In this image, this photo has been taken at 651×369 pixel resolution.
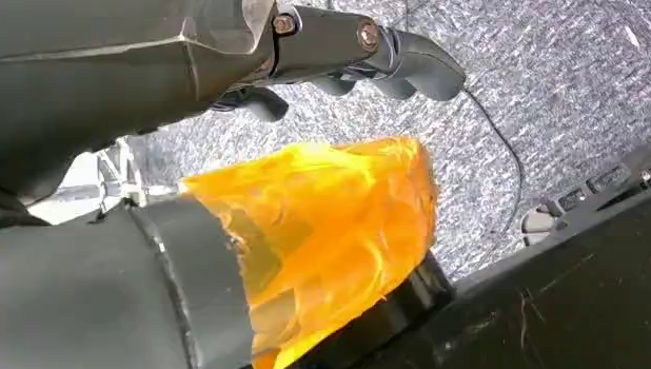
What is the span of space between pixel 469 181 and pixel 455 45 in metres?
0.202

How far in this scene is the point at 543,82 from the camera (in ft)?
1.917

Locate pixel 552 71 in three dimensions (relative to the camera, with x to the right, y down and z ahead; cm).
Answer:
(29.3, -14.6, 57.4)

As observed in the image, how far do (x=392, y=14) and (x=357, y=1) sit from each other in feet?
0.253

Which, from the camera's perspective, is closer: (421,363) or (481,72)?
(421,363)

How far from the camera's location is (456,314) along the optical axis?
0.351ft

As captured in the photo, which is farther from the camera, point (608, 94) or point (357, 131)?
point (357, 131)

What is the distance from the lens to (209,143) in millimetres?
1105

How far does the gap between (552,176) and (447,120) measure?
0.575 ft

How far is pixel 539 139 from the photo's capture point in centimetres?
59.6

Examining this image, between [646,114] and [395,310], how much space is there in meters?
0.545

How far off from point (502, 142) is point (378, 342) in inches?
22.98

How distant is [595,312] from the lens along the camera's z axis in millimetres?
112

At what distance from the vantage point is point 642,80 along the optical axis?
0.508 m

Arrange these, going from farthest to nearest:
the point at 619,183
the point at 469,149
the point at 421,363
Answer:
1. the point at 469,149
2. the point at 619,183
3. the point at 421,363

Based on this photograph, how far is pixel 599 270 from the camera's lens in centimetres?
11.7

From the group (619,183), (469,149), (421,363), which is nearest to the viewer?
(421,363)

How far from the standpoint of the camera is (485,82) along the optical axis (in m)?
0.640

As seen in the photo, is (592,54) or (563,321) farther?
(592,54)

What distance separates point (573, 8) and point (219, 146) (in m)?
0.776

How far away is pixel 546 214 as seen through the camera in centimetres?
58.4

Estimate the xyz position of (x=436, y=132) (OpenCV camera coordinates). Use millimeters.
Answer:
(174, -81, 700)

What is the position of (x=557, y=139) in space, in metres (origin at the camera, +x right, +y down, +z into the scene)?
(0.304, -0.059, 0.579)
